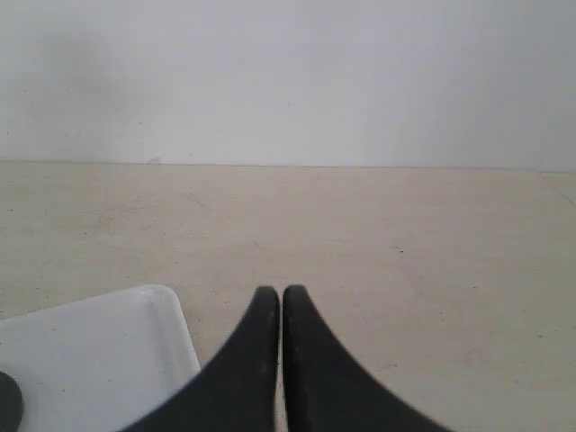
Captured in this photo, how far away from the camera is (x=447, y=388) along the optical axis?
0.342m

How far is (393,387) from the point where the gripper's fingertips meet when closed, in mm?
263

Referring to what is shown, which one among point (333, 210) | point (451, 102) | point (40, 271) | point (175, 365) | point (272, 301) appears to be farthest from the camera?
point (451, 102)

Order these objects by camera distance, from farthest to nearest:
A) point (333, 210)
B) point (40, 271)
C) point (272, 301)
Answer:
point (333, 210), point (40, 271), point (272, 301)

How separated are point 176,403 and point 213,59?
1.978 ft

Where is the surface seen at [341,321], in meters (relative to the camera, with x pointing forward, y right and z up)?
(0.403, 0.050, -0.113)

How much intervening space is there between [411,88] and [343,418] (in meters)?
0.628

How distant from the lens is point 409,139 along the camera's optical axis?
0.678 m

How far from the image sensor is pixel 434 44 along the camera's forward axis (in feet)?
1.983

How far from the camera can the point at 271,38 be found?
1.978ft

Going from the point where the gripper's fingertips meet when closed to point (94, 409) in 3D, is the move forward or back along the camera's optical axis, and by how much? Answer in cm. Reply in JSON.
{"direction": "forward", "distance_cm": 20.3}

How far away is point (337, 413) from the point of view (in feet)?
0.206

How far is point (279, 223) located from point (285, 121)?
185 millimetres

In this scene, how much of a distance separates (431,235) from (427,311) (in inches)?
5.49

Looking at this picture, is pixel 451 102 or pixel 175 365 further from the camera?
pixel 451 102

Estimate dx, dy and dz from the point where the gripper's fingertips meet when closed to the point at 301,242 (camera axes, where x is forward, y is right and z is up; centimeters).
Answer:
(39.6, 1.7, -2.2)

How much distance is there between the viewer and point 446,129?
66.9cm

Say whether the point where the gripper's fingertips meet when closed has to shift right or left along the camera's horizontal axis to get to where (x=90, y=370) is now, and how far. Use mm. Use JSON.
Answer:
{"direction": "left", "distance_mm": 154}

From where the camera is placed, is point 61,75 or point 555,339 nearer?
point 555,339

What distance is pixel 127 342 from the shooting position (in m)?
0.380

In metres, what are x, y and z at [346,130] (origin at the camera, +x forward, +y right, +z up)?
(0.673, 0.090, 0.100)

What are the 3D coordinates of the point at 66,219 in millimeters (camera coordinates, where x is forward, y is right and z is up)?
(560, -276, -28)

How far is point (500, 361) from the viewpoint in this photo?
0.366 meters

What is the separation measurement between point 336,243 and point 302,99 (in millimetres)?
238

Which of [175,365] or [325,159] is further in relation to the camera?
[325,159]

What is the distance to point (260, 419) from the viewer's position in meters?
0.061

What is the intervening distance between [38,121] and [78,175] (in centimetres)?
10.3
